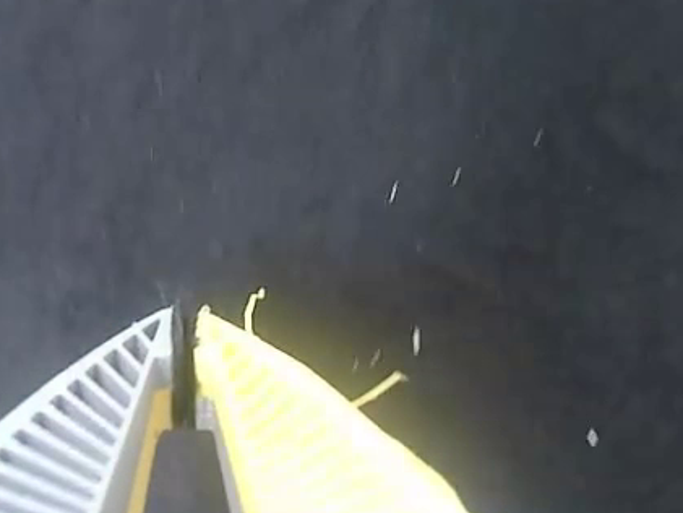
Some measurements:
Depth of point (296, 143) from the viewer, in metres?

about 0.156 m

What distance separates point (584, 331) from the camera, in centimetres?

about 16.9 cm

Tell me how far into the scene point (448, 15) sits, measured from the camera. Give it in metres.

about 0.164 m

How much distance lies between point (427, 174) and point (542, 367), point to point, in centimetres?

about 4.8 cm

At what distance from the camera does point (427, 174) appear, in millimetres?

about 162 mm

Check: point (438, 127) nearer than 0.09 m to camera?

no

